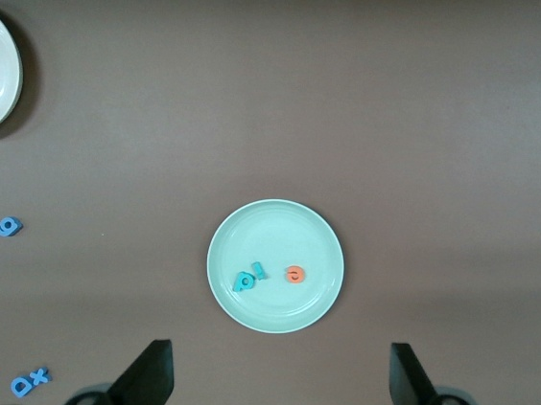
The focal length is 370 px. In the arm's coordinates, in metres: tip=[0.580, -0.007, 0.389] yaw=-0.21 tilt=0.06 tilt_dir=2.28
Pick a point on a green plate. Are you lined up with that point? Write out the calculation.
Green plate: pixel (280, 234)
Where the gripper would land: (311, 235)
Offset right in the image ≈ -0.047 m
Offset up in the image ≈ 0.002 m
Image right, in the arm's axes = (cos(yaw), sin(yaw)) = (cos(-0.21), sin(-0.21)) = (0.978, -0.208)
Image up, in the arm's axes = (-sin(yaw), cos(yaw)) = (0.208, 0.978)
Move = offset right × image right + offset up × image up = -0.047 × (0.978, -0.208) + 0.002 × (0.208, 0.978) = (-0.046, 0.012) m
Target = tip + move = (0.580, -0.007) + (-0.046, 0.012) = (0.534, 0.005) m
Length of the move = √((-0.046)² + 0.012²) = 0.048 m
Lined up (within 0.02 m)? 0.048 ≥ 0.02, so no
